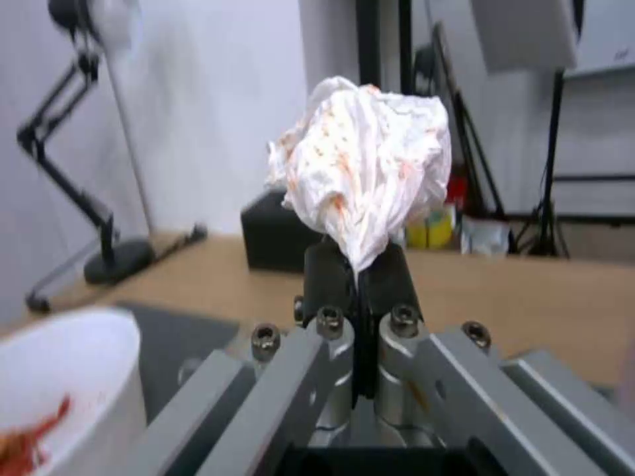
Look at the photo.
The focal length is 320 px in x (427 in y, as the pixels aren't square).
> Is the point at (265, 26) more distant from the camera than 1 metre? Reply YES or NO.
NO
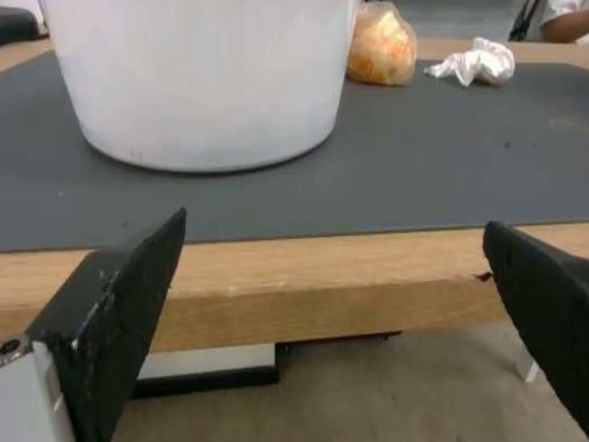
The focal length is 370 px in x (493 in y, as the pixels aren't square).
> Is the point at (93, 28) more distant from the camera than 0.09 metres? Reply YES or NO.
YES
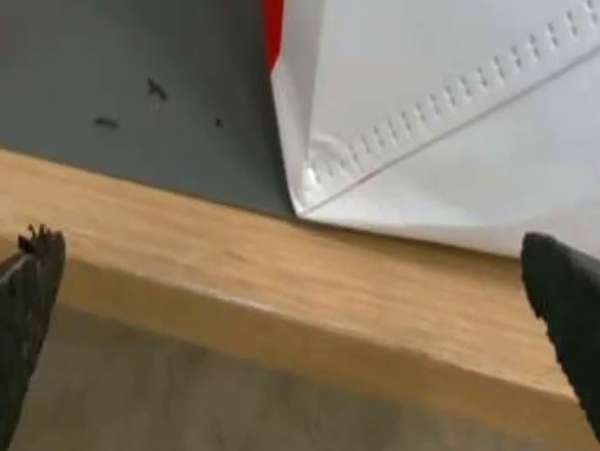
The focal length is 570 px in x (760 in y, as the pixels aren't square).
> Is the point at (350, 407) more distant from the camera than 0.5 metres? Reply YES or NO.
YES
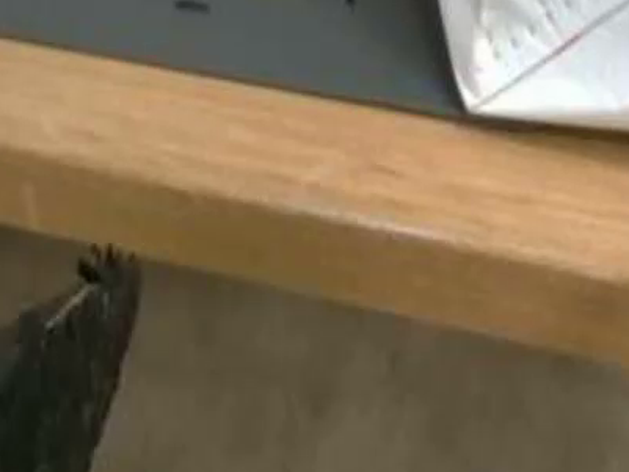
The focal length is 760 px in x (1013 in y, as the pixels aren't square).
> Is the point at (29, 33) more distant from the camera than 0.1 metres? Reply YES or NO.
YES
